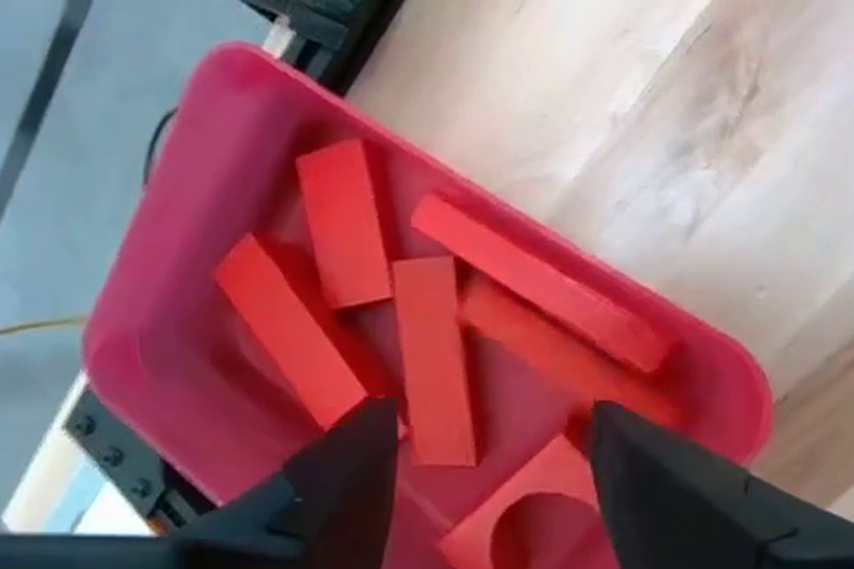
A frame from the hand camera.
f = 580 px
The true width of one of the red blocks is 2.2 cm.
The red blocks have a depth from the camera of 20.2 cm.
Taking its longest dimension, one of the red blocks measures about 7.2 cm.
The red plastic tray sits 19.8 cm from the camera.
